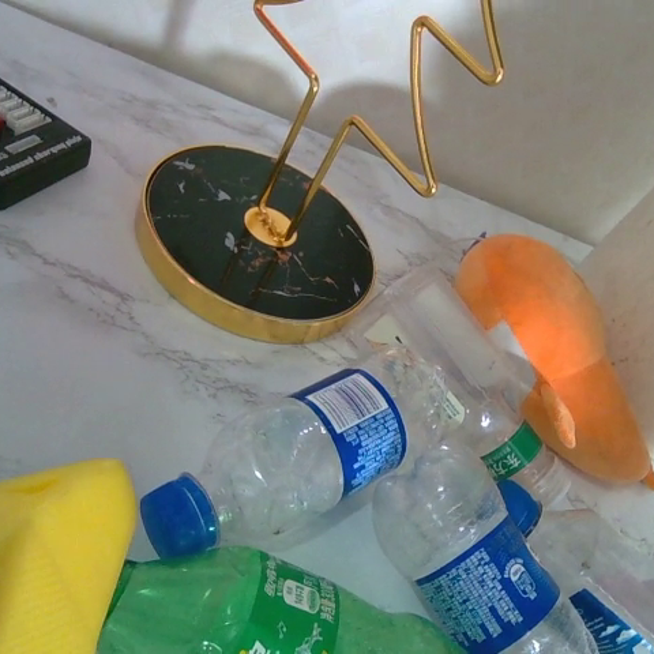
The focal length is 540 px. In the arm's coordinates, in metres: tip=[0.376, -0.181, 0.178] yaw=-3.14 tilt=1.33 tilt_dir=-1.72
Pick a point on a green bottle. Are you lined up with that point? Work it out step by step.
Green bottle: pixel (230, 600)
Spot straight below the gripper: (214, 631)
Gap right in the image ≈ 0.003 m
Gap up in the image ≈ 0.009 m
Image right, in the arm's axes = (cos(yaw), sin(yaw)) = (cos(-3.14), sin(-3.14)) = (-1.000, -0.002)
Image up, in the arm's axes = (-sin(yaw), cos(yaw)) = (0.002, -1.000)
Move = gap right × image right + gap up × image up = 0.003 × (-1.000, -0.002) + 0.009 × (0.002, -1.000) = (-0.003, -0.009) m
Target = tip + move = (0.376, -0.181) + (-0.003, -0.009) = (0.373, -0.190) m
Length of the move = √((-0.003)² + (-0.009)²) = 0.009 m
Lined up (within 0.02 m)? 0.009 < 0.02, so yes
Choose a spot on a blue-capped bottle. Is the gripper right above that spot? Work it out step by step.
Blue-capped bottle: pixel (309, 448)
Spot straight below the gripper: (214, 631)
Gap right in the image ≈ 0.023 m
Gap up in the image ≈ 0.073 m
Image right, in the arm's axes = (cos(yaw), sin(yaw)) = (cos(-3.14), sin(-3.14)) = (-1.000, -0.002)
Image up, in the arm's axes = (-sin(yaw), cos(yaw)) = (0.002, -1.000)
Move = gap right × image right + gap up × image up = 0.023 × (-1.000, -0.002) + 0.073 × (0.002, -1.000) = (-0.023, -0.073) m
Target = tip + move = (0.376, -0.181) + (-0.023, -0.073) = (0.353, -0.254) m
Length of the move = √((-0.023)² + (-0.073)²) = 0.077 m
Lined up (within 0.02 m)? 0.077 ≥ 0.02, so no
